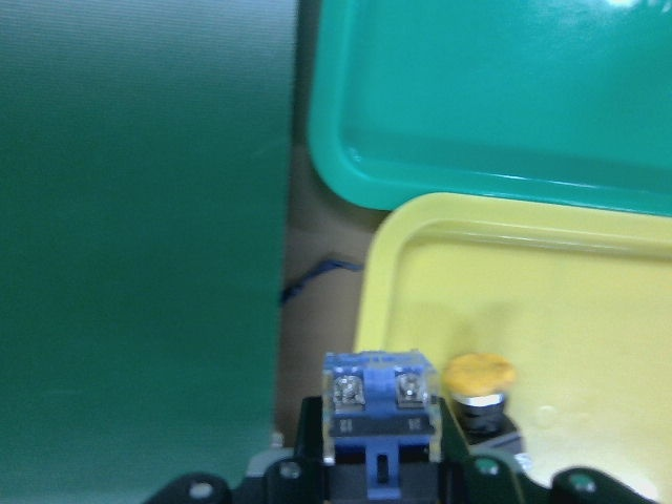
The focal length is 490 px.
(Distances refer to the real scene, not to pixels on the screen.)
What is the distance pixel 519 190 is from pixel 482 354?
0.313 feet

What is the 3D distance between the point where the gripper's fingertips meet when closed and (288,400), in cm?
12.1

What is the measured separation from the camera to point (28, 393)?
17.4 centimetres

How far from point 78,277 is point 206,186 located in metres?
0.055

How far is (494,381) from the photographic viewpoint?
260 mm

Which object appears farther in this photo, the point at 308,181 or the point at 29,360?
the point at 308,181

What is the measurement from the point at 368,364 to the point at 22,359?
126 millimetres

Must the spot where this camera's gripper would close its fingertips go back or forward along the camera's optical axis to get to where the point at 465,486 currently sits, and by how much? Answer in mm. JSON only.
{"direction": "back", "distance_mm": 53}

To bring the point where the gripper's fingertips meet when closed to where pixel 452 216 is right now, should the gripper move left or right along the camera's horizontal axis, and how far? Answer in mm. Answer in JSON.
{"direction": "right", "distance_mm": 43}

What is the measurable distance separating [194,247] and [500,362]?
182mm

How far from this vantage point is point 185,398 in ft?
0.612

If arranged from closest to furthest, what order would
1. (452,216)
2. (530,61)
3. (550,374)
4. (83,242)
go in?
(83,242) → (452,216) → (530,61) → (550,374)

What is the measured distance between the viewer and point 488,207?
0.243 meters

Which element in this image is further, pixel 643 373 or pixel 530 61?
pixel 643 373

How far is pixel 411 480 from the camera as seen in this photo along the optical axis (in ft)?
0.397

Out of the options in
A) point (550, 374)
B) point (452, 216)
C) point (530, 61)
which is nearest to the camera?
point (452, 216)

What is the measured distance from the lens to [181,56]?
0.169 metres

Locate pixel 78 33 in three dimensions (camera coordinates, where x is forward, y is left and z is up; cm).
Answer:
(16.1, 8.8, 7.2)

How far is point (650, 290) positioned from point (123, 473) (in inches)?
12.16

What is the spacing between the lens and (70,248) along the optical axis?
0.558 feet

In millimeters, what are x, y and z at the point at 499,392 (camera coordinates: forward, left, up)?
(259, -84, -77)

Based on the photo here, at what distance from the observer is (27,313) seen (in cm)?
17.0

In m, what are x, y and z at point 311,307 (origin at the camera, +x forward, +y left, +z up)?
(0.265, 0.017, -0.032)

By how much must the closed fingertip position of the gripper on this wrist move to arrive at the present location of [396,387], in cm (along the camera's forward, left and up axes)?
(-2.7, -0.4, 2.2)

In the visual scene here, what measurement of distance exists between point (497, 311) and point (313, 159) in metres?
0.144

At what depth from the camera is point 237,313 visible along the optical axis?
7.32 inches

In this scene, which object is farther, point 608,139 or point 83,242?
point 608,139
